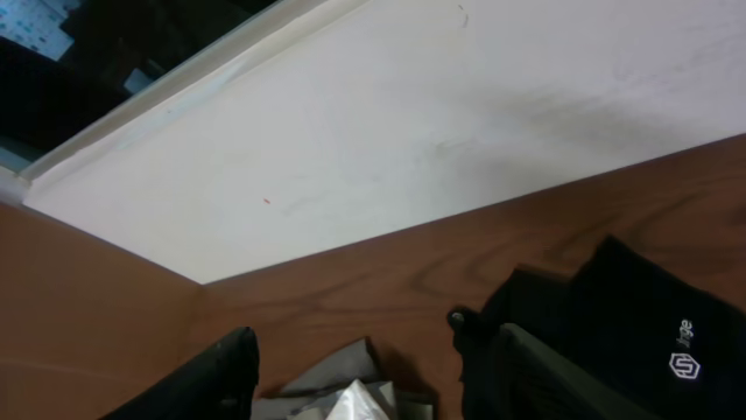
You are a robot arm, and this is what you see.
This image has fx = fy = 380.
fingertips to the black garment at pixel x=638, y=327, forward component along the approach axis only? 0.238 metres along the approach axis.
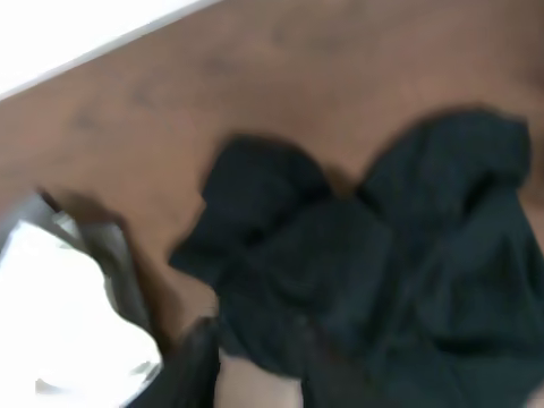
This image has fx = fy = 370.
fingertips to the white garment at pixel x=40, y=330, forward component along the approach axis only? 0.191 metres along the approach axis.
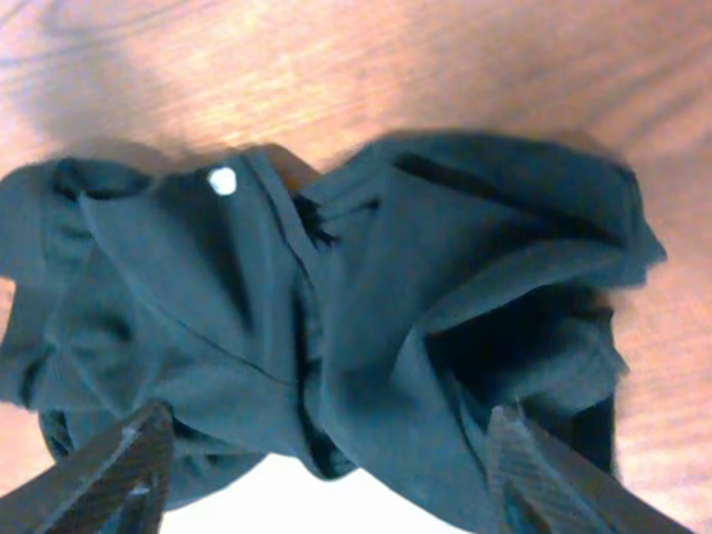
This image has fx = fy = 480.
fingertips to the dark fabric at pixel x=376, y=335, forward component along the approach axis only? 0.115 metres along the approach axis.
